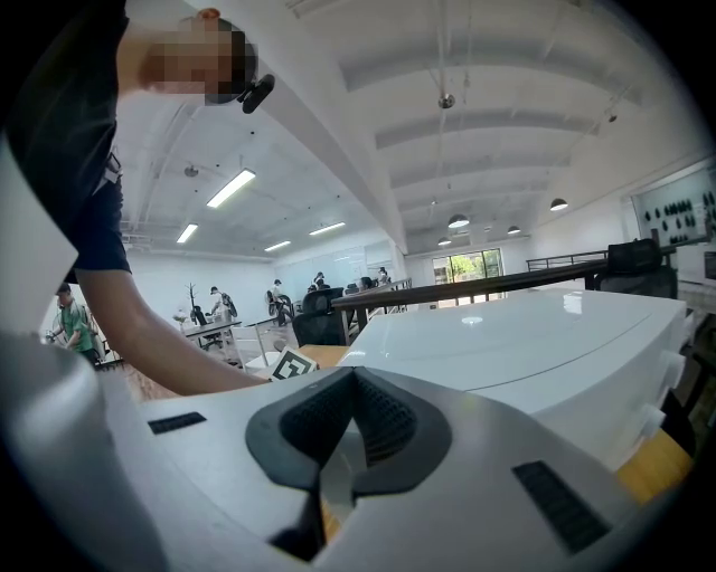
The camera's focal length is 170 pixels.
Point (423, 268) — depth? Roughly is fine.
~6.1m
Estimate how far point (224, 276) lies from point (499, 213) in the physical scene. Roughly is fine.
~11.2m
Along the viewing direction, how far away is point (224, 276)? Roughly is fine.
~5.1m
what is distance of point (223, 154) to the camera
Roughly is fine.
~2.1m
